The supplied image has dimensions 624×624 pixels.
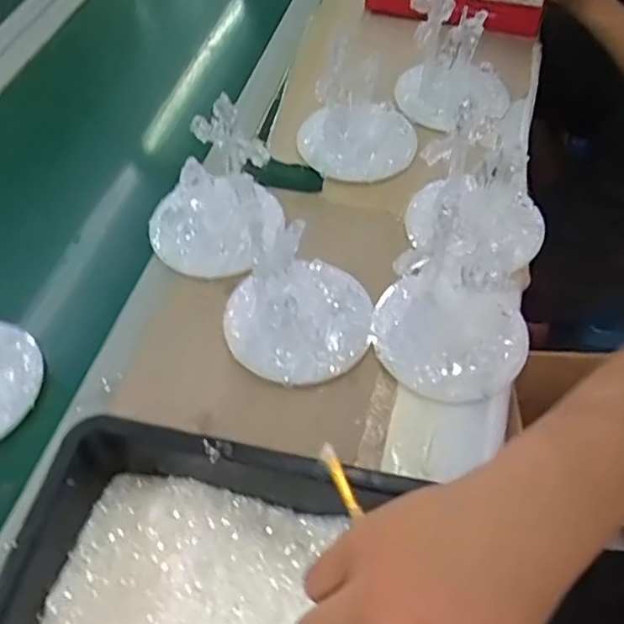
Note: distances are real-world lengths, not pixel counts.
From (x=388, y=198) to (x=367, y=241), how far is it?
0.05m

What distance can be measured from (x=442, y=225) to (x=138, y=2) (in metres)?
1.15

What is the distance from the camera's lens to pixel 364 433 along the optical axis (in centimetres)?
49.1

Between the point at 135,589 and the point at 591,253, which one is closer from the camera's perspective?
the point at 135,589

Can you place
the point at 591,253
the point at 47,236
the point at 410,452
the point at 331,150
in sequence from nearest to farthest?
1. the point at 410,452
2. the point at 331,150
3. the point at 591,253
4. the point at 47,236

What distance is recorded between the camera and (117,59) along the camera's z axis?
1351 mm

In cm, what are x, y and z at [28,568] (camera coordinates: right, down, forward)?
(-16.6, 15.0, 36.3)

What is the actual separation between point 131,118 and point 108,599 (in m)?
1.25

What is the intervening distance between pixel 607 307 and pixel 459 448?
754 millimetres

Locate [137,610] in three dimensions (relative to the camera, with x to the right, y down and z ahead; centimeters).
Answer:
(-10.9, 18.6, 38.6)

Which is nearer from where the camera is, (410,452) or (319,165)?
(410,452)

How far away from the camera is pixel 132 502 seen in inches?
16.57

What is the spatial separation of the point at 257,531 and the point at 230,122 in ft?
1.13

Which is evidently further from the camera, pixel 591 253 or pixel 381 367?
pixel 591 253

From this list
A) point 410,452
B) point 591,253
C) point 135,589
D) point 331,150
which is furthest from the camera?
point 591,253

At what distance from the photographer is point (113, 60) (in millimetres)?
1346

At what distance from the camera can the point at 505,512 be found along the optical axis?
0.896 ft

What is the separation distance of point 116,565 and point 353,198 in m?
0.42

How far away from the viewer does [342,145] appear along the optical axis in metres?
0.68

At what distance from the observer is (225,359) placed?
0.53 m

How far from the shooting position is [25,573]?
36.1cm

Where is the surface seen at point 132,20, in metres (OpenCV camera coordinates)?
(-0.391, -0.634, 1.351)

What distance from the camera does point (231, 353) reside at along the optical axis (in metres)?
0.53
